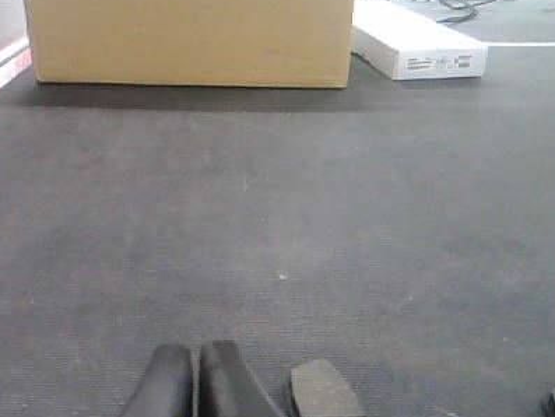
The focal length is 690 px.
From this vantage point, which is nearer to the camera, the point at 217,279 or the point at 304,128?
the point at 217,279

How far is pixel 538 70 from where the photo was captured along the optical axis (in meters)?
1.124

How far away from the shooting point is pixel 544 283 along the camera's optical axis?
0.499 metres

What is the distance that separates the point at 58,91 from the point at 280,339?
66.1 cm

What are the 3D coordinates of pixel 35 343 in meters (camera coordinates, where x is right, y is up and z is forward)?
(-0.146, -0.082, 0.402)

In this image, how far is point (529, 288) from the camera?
0.492 metres

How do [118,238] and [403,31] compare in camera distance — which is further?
[403,31]

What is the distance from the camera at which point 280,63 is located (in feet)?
3.196

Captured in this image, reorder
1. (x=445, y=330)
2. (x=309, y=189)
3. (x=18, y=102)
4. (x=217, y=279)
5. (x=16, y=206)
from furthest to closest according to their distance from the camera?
(x=18, y=102) → (x=309, y=189) → (x=16, y=206) → (x=217, y=279) → (x=445, y=330)

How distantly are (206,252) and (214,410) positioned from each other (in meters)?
0.424

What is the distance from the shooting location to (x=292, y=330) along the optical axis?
42.8cm

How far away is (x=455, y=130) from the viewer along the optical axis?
82.4cm

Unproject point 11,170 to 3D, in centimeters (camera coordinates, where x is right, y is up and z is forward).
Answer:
(-26.5, 3.9, 66.4)

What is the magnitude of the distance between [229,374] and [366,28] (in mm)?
1122

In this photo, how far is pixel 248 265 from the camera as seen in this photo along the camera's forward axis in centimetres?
50.3

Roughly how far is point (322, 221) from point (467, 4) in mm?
1427

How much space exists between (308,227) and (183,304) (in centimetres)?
15.4

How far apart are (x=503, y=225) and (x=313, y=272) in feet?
0.590

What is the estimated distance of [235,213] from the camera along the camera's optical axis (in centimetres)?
58.9

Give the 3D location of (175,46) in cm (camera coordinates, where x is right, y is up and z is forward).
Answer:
(-14.3, 22.6, 95.9)

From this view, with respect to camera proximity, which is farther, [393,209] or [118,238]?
[393,209]

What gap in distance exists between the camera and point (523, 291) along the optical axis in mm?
487

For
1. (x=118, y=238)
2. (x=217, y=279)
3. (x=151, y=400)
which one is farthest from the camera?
(x=118, y=238)
